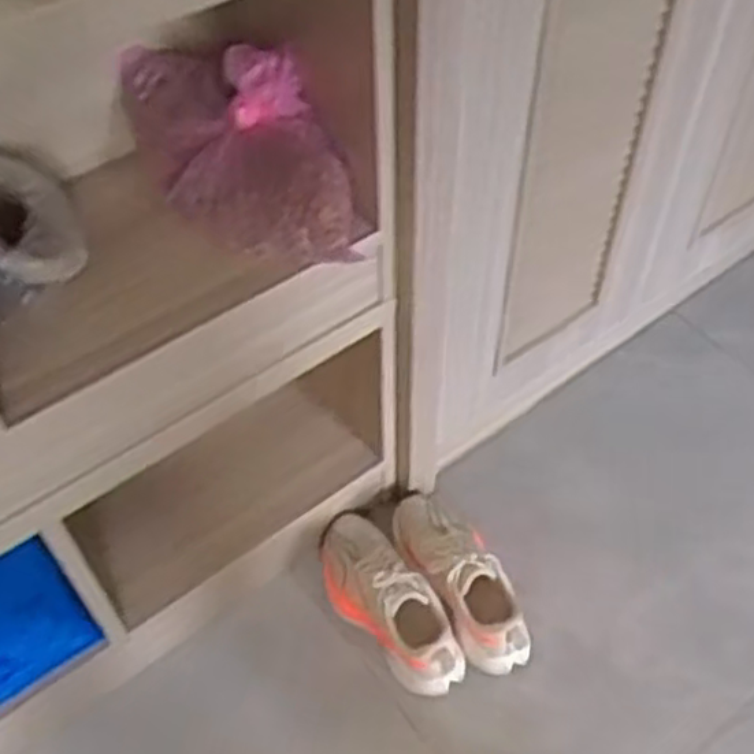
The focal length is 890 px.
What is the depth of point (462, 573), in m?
1.118
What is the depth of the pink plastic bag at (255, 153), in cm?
84.3
